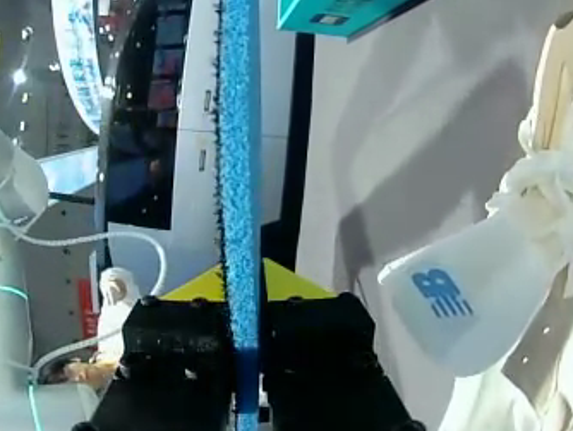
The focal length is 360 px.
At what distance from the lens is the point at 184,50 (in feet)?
7.66

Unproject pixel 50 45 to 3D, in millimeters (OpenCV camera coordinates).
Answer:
(-4512, -3040, 5317)

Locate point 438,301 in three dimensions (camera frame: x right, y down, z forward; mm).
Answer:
(58, 35, 129)

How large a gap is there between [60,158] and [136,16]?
500.8 cm

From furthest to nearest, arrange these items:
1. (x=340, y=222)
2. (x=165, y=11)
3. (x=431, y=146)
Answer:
1. (x=165, y=11)
2. (x=340, y=222)
3. (x=431, y=146)

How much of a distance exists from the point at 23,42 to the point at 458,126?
7.21 m

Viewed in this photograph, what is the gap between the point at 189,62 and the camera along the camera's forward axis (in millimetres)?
2303

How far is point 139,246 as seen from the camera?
2620mm

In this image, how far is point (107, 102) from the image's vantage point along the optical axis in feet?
7.67

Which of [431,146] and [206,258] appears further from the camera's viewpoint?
[206,258]

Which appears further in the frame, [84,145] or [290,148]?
[84,145]

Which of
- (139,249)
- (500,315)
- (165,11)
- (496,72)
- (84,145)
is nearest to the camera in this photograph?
(500,315)

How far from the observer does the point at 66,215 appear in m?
6.11

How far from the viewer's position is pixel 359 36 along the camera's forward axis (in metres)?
0.58

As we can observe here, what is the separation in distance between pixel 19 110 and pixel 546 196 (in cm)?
747.5

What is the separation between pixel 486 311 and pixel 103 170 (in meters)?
2.78

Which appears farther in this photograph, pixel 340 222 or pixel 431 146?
pixel 340 222

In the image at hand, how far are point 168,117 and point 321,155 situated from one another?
1.97 meters

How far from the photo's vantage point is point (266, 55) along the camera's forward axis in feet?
7.80

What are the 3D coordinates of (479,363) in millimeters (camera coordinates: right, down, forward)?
(77, 64, 124)

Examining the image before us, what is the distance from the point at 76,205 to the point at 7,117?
215.2cm

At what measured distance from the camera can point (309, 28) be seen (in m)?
0.58

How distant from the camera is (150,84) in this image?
7.795 feet
